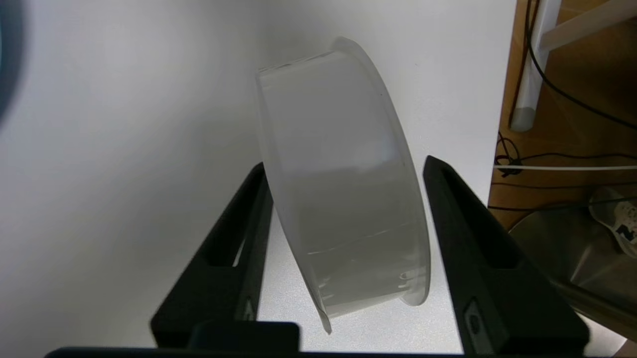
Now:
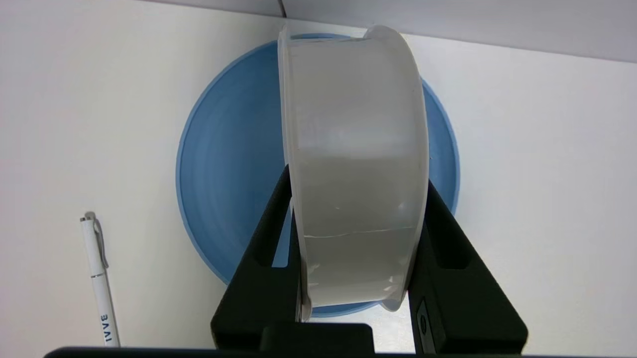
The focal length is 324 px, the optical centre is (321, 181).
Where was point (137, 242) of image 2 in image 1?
out of view
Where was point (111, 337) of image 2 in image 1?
out of view
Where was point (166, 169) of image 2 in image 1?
out of view
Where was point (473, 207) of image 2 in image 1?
[96, 89]
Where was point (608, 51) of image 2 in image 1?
out of view
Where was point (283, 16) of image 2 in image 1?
out of view
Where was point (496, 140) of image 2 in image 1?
out of view
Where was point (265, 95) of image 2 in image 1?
out of view
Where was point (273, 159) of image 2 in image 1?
out of view
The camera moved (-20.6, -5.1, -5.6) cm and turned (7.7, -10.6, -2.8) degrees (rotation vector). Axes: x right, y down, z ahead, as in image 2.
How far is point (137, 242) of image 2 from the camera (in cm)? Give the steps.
Same point in image 1: out of view, so can't triangulate
Depth ≈ 26.3 cm
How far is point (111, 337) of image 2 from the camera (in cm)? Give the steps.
Same point in image 1: out of view, so can't triangulate
Depth ≈ 25.5 cm
